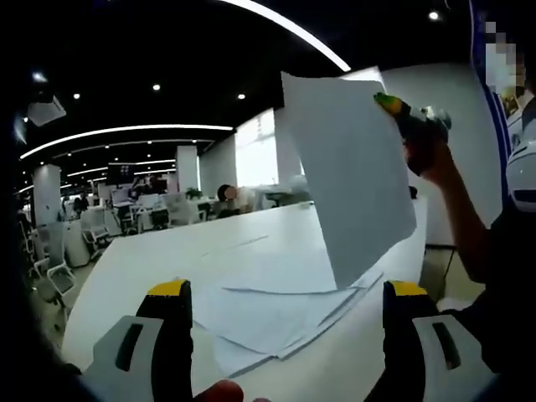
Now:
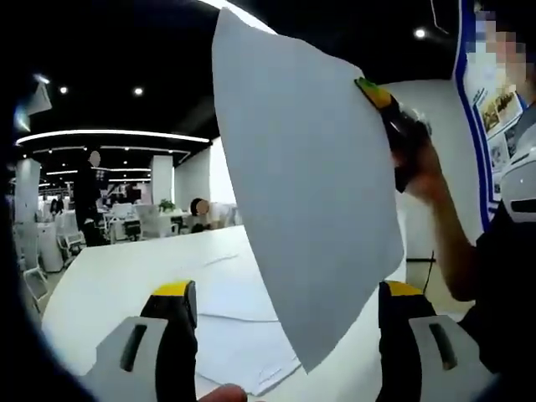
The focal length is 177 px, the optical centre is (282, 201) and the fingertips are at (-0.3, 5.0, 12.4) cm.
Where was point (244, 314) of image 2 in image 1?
[271, 288]
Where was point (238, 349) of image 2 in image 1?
[264, 318]
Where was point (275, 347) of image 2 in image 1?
[298, 316]
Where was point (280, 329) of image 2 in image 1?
[303, 300]
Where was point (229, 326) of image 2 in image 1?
[257, 298]
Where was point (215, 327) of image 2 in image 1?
[243, 300]
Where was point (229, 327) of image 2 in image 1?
[256, 300]
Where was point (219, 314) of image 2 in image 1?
[246, 288]
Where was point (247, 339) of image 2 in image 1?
[273, 309]
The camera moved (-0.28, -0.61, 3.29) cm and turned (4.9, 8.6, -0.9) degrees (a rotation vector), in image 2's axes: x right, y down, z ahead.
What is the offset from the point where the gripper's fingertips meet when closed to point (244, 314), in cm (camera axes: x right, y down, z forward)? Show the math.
Same point in image 1: (271, 288)
Lens distortion: too large to triangulate
Depth by eye ≈ 27.9 cm
Right of the camera ≈ -7.1 cm
Down from the camera ≈ 21.2 cm
From the fingertips = (right, down, depth) - fingertips = (-7.1, 21.2, 27.9) - (-0.3, 5.0, 12.4) = (-6.8, 16.2, 15.5) cm
Between the fingers? no
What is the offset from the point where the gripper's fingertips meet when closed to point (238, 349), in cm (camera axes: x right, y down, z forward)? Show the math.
Same point in image 1: (264, 318)
Lens distortion: too large to triangulate
Depth by eye ≈ 18.3 cm
Right of the camera ≈ -6.4 cm
Down from the camera ≈ 21.4 cm
From the fingertips = (right, down, depth) - fingertips = (-6.4, 21.4, 18.3) - (-0.3, 5.0, 12.4) = (-6.1, 16.4, 5.9) cm
Between the fingers? no
